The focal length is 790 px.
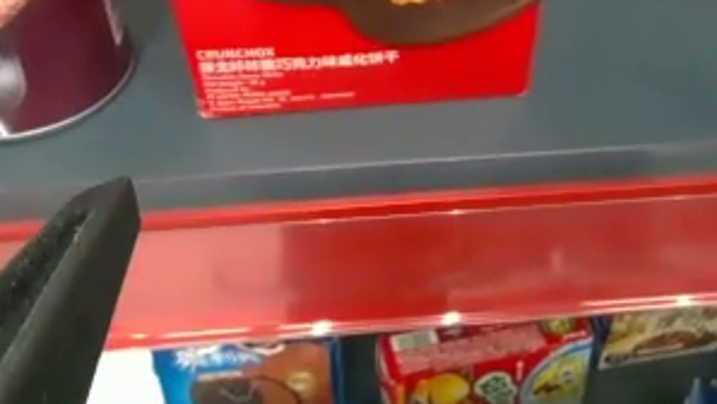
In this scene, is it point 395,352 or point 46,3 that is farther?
point 395,352

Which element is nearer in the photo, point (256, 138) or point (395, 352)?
point (256, 138)

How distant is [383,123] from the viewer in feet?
0.736

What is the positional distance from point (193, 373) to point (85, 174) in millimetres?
362

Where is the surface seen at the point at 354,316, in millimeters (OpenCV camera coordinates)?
(-1, 33, 221)

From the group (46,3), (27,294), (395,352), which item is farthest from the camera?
(395,352)

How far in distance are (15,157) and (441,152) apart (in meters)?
0.118

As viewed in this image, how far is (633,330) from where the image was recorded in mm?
565

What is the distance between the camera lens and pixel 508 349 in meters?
0.519

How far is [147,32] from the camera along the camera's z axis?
259mm

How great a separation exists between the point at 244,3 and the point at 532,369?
401mm

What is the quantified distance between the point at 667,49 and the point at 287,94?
4.64 inches

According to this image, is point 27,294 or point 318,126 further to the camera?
point 318,126

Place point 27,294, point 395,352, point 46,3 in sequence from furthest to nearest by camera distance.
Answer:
point 395,352 → point 46,3 → point 27,294

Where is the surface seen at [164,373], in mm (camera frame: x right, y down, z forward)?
(-137, 123, 554)

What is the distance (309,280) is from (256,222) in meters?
0.022

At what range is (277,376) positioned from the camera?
0.544 metres

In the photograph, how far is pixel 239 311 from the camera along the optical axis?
0.219 m

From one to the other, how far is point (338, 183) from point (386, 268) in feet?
0.087

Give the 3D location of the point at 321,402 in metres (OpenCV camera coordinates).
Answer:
(-0.026, 0.144, 0.555)

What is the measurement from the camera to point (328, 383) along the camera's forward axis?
544 millimetres

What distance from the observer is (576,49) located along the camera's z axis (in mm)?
245

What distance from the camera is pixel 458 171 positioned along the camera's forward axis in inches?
8.39
